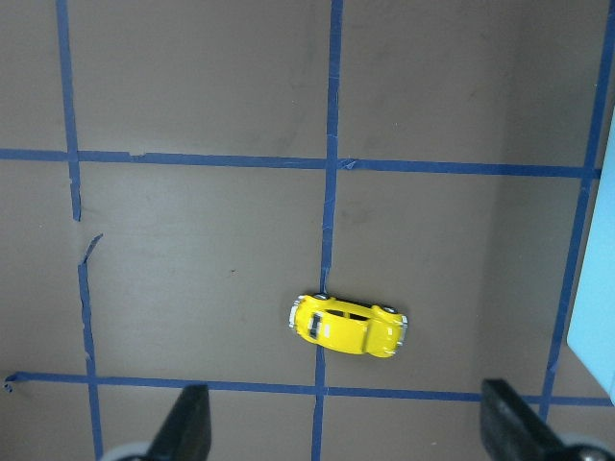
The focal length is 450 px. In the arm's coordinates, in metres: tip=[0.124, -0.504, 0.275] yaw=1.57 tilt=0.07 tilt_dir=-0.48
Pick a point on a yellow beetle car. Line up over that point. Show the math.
Yellow beetle car: at (351, 327)
Going straight down, the gripper lands at: (331, 240)
Error right in the picture ≈ 0.017 m
Error up in the picture ≈ -0.080 m
Picture right, in the arm's axes = (cos(yaw), sin(yaw)) = (cos(1.57), sin(1.57)) = (0.001, 1.000)
Picture up, in the arm's axes = (-sin(yaw), cos(yaw)) = (-1.000, 0.001)
Move = error right · picture right + error up · picture up = 0.017 · (0.001, 1.000) + (-0.080) · (-1.000, 0.001) = (0.080, 0.017) m
New position = tip + move = (0.124, -0.504) + (0.080, 0.017) = (0.204, -0.487) m
Distance to move = √(0.080² + 0.017²) = 0.082 m
Lined up before the move (within 0.02 m)? 0.082 ≥ 0.02, so no
